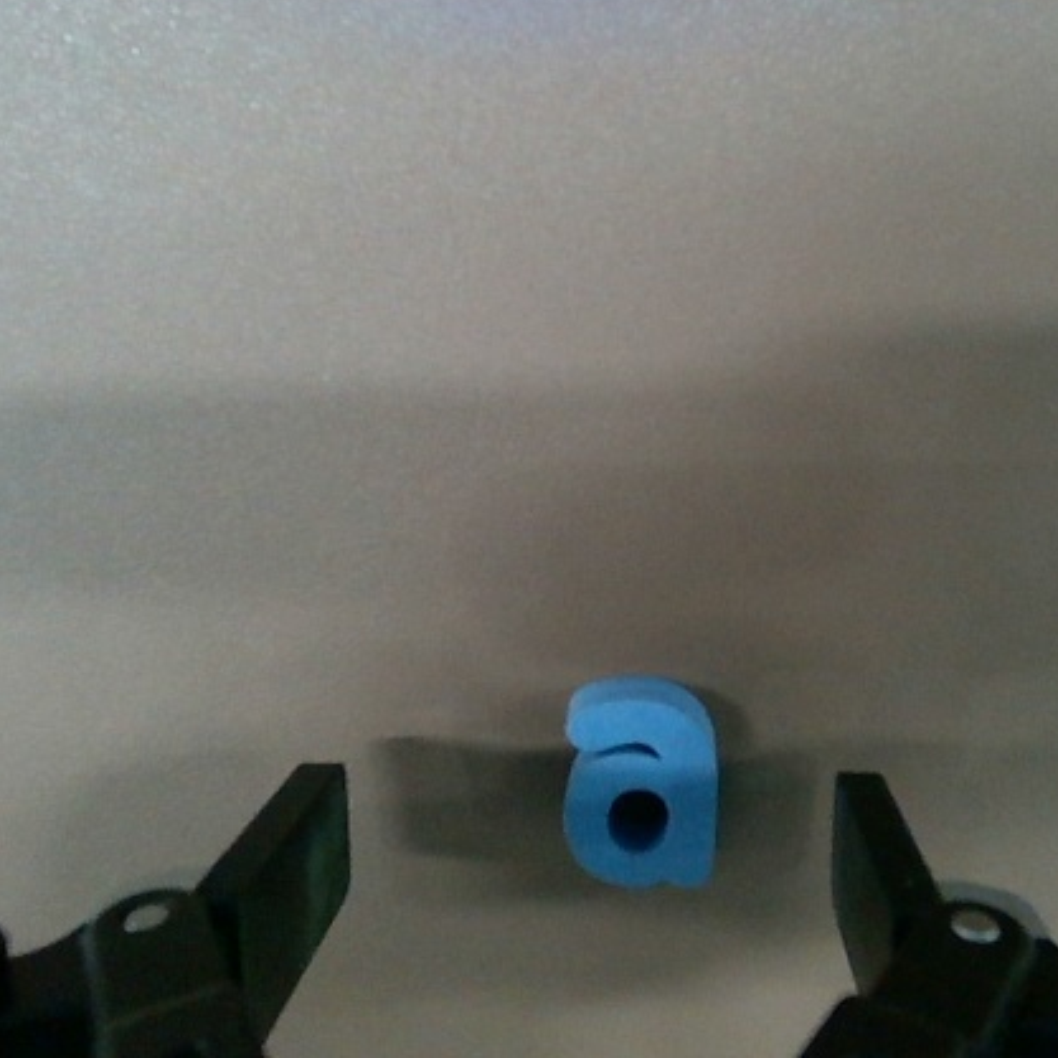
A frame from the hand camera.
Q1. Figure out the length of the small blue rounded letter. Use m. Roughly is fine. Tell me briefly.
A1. 0.03 meters end to end.

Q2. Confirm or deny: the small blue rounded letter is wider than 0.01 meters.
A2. Yep.

